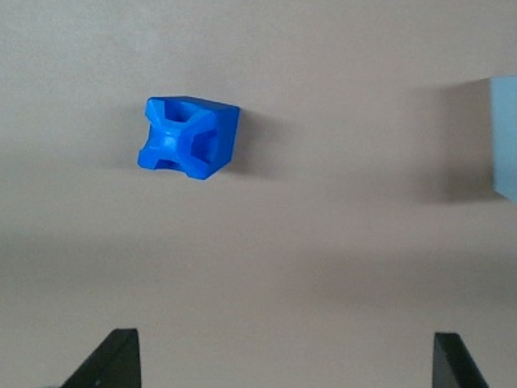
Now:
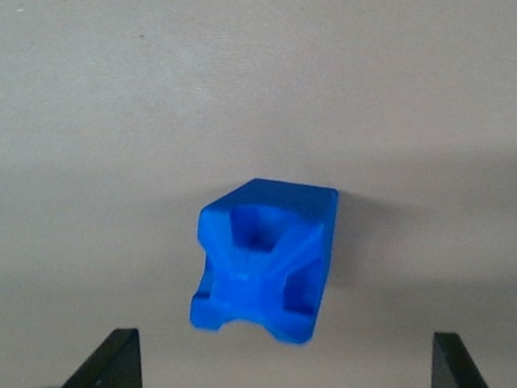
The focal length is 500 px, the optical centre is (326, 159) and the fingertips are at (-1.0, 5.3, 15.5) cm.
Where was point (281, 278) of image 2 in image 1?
[190, 136]
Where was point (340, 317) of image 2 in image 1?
[236, 199]
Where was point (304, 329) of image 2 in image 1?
[204, 170]
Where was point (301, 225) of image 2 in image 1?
[205, 111]
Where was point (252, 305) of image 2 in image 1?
[173, 151]
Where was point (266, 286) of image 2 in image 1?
[181, 141]
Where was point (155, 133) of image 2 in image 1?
[119, 61]
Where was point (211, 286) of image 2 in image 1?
[151, 142]
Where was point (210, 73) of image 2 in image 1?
[159, 23]
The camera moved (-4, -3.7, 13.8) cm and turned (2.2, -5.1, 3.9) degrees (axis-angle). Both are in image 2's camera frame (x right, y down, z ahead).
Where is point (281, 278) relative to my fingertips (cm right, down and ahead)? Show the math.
Same point in image 1: (190, 136)
Lens distortion: small
Corrected for the turn = (190, 136) rotated by (-2.2, 5.1, -3.9) degrees = (236, 163)
Shift in y = 163 - 278 = -115 px
Pixels from centre = 163 - 159 = 4 px
Depth = (focal length × move down - pixels from centre × move ahead) / shift = (500 × (-3.7) - 4 × 13.8) / (-115) = (-1850 - 55.2) / (-115) = -1905.2 / (-115) = 16.6 cm
Right of the camera = (x - centre x) × depth / focal length = (281 - 326) × 16.6 / 500 = -1.5 cm
Down from the camera = (y - centre y) × depth / focal length = (278 - 159) × 16.6 / 500 = 4.0 cm
Offset = (right, down, depth) - fingertips = (-1.5, 4.0, 16.6) - (-1.0, 5.3, 15.5) = (-0.5, -1.3, 1.1) cm
Would closing now pinch that exact spot? maybe
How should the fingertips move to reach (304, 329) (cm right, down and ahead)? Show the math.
Same point in image 1: (204, 170)
Lens distortion: small
Corrected for the turn = (204, 170) rotated by (-2.2, 5.1, -3.9) degrees = (252, 196)
Shift in y = 196 - 329 = -133 px
Pixels from centre = 196 - 159 = 37 px
Depth = (focal length × move down - pixels from centre × move ahead) / shift = (500 × (-3.7) - 37 × 13.8) / (-133) = (-1850 - 510.6) / (-133) = -2360.6 / (-133) = 17.7 cm
Right of the camera = (x - centre x) × depth / focal length = (304 - 326) × 17.7 / 500 = -0.8 cm
Down from the camera = (y - centre y) × depth / focal length = (329 - 159) × 17.7 / 500 = 6.0 cm
Offset = (right, down, depth) - fingertips = (-0.8, 6.0, 17.7) - (-1.0, 5.3, 15.5) = (0.2, 0.7, 2.2) cm
Would closing now pinch that exact spot? no
